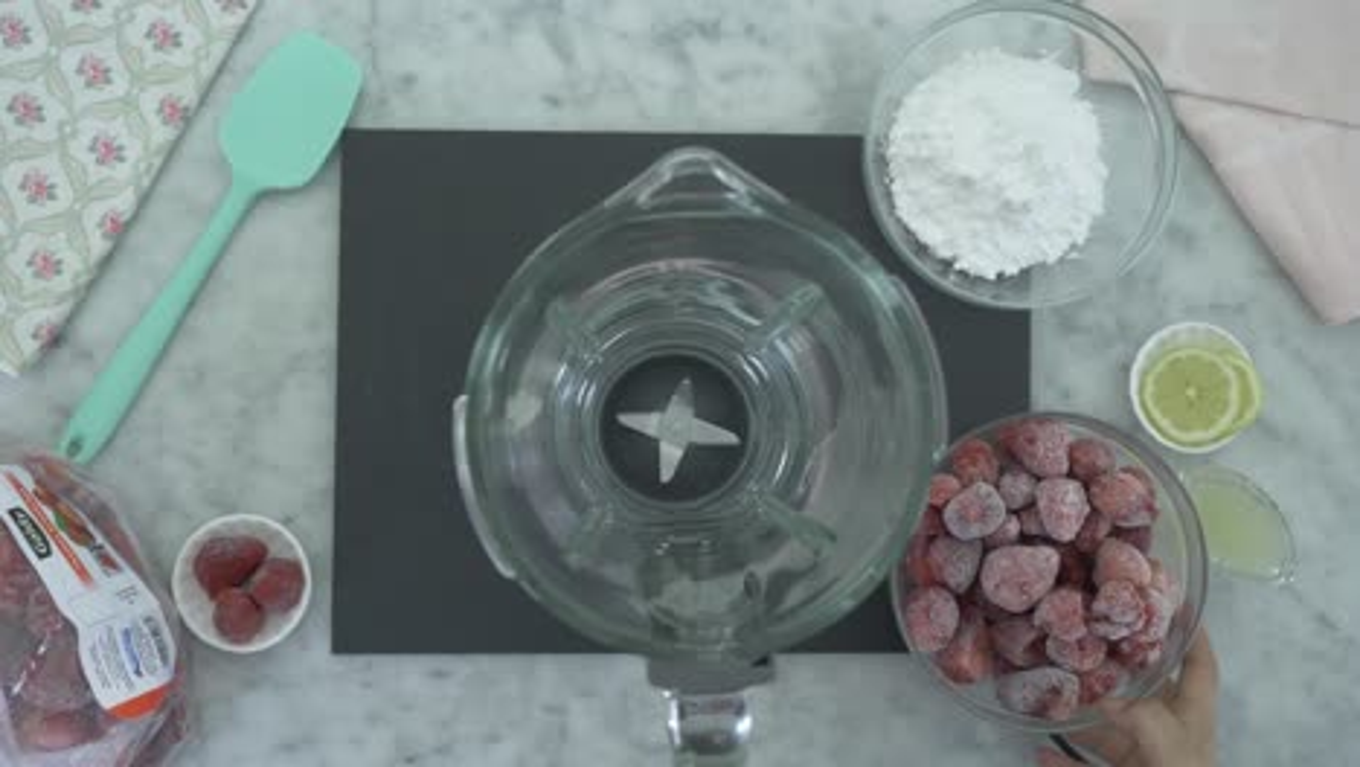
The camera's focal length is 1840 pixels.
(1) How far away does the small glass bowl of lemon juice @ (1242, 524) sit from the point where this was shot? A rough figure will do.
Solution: 1.06 metres.
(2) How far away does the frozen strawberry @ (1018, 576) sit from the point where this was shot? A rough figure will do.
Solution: 0.97 metres.
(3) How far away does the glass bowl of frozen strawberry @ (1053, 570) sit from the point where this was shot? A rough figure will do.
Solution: 0.97 metres.
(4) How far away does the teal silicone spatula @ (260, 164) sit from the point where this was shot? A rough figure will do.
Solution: 1.04 metres.
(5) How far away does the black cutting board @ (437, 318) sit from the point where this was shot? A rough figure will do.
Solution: 1.05 metres.
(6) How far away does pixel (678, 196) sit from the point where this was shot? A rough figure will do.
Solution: 0.95 metres.
